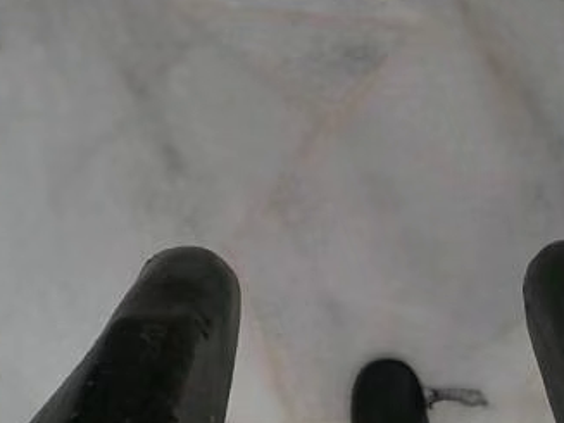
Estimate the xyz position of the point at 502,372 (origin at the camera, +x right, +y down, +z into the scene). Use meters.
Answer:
(0.205, 0.149, 0.637)

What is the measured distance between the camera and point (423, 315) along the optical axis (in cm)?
65.0

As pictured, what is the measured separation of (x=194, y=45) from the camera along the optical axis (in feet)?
2.308

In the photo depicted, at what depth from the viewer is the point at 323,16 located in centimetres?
69.9

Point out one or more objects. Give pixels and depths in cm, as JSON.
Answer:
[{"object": "pale marble floor", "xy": [297, 94], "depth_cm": 68.9}]

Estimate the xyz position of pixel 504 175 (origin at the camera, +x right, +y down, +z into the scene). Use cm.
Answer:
(21.3, -3.5, 66.5)

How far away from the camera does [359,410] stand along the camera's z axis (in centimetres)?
62.7

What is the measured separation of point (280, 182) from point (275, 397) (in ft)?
0.663

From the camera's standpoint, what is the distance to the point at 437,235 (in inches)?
25.97

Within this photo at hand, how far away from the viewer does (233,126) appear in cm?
68.8

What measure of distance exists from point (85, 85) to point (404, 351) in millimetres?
397

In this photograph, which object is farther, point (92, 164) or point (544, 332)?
point (92, 164)

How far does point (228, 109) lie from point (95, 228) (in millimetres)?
169

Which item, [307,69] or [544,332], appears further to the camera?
[307,69]

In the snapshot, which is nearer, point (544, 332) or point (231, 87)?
point (544, 332)

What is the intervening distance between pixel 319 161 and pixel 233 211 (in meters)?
0.095

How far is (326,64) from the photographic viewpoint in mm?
691

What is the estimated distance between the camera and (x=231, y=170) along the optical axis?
68.3 centimetres
